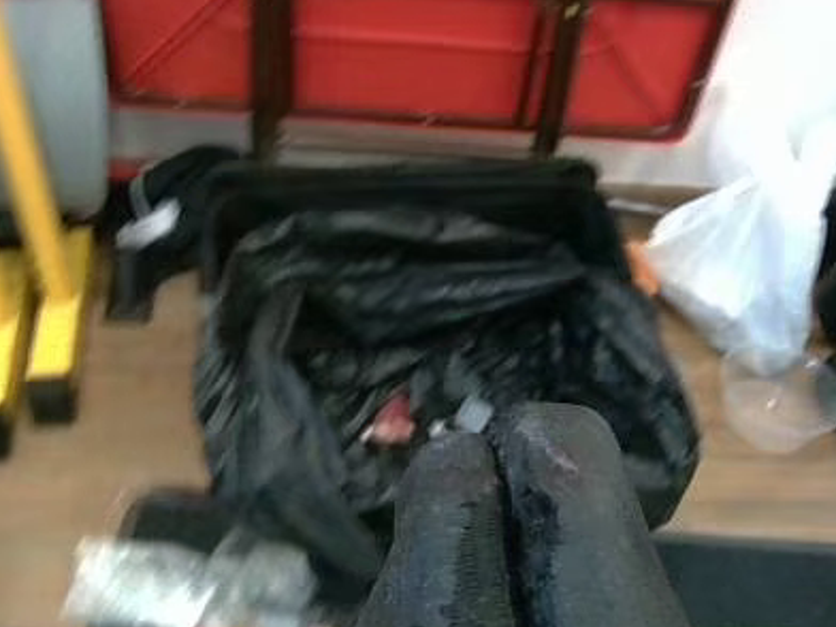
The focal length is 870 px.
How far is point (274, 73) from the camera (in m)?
1.106
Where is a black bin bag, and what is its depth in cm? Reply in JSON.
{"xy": [423, 291], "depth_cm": 96.2}
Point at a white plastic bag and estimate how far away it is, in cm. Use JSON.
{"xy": [734, 254], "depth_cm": 122.6}
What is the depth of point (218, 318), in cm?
83.7
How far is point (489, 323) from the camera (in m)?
1.018
